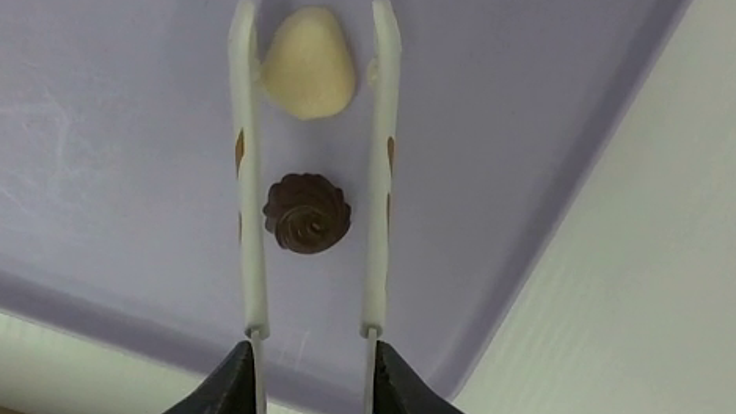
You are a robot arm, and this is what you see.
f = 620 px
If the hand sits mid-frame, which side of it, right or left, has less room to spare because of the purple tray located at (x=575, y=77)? right
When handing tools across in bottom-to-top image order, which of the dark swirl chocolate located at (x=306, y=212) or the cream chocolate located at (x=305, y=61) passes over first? the dark swirl chocolate
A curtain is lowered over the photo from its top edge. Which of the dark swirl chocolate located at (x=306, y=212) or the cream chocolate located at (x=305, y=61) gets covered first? the cream chocolate
